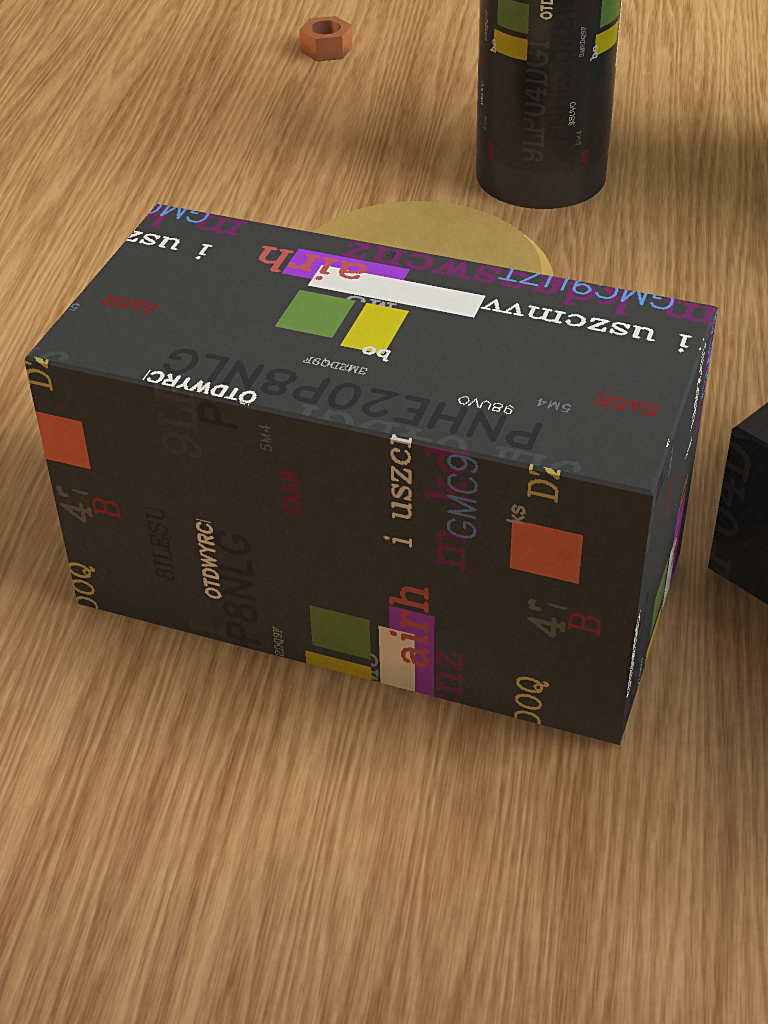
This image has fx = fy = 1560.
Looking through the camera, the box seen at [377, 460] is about 13.7 inches away.
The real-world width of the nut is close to 0.8 inches.
